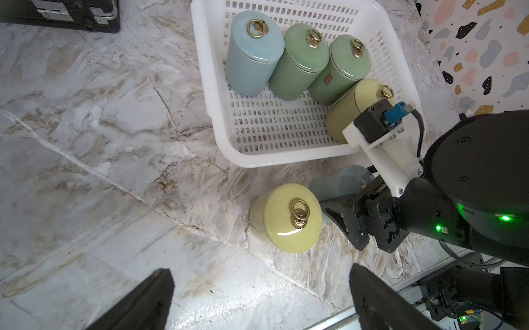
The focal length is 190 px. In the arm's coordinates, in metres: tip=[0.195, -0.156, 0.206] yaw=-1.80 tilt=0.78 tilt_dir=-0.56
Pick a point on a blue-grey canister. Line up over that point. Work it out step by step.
Blue-grey canister: at (339, 181)
Where the gripper would land: (220, 241)
Error right in the picture ≈ 0.148 m
Error up in the picture ≈ 0.077 m
Picture right, in the arm's axes = (cos(yaw), sin(yaw)) = (cos(-1.80), sin(-1.80)) = (-0.227, -0.974)
Picture up, in the arm's axes = (-sin(yaw), cos(yaw)) = (0.974, -0.227)
Move = error right × picture right + error up × picture up = 0.148 × (-0.227, -0.974) + 0.077 × (0.974, -0.227) = (0.041, -0.162) m
New position = tip + move = (0.195, -0.156) + (0.041, -0.162) = (0.236, -0.318) m
Distance to move = √(0.041² + (-0.162)²) = 0.167 m
Lined up before moving (within 0.02 m)? 0.167 ≥ 0.02, so no
